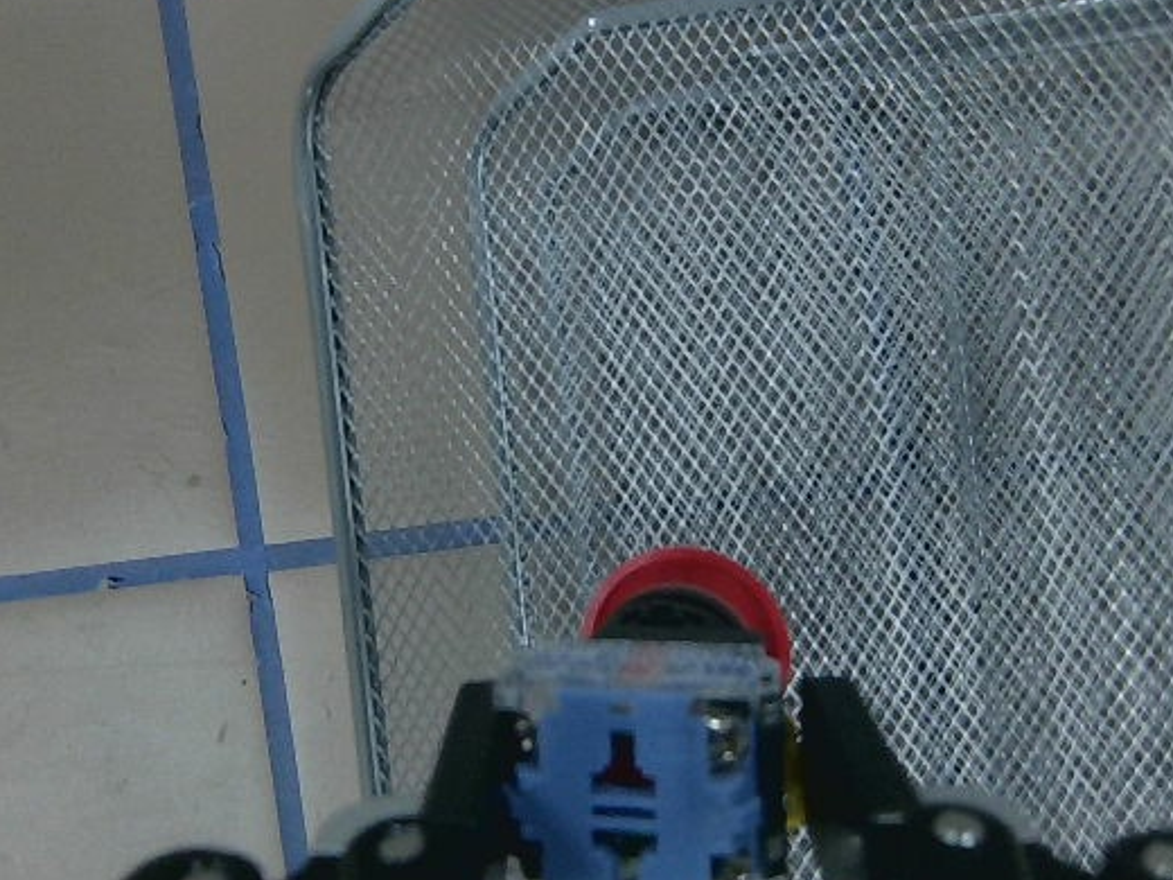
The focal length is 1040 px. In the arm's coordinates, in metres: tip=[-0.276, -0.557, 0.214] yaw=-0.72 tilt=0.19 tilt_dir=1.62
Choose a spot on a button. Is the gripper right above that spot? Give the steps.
Button: at (684, 603)
Where the gripper would land: (654, 748)
Gap right in the image ≈ 0.004 m
Gap up in the image ≈ 0.015 m
Image right, in the arm's axes = (cos(yaw), sin(yaw)) = (cos(-0.72), sin(-0.72)) = (0.752, -0.659)
Image up, in the arm's axes = (-sin(yaw), cos(yaw)) = (0.659, 0.752)
Move = gap right × image right + gap up × image up = 0.004 × (0.752, -0.659) + 0.015 × (0.659, 0.752) = (0.013, 0.009) m
Goal = tip + move = (-0.276, -0.557) + (0.013, 0.009) = (-0.263, -0.548) m
Distance to move = √(0.013² + 0.009²) = 0.016 m
Lined up (within 0.02 m)? 0.016 < 0.02, so yes
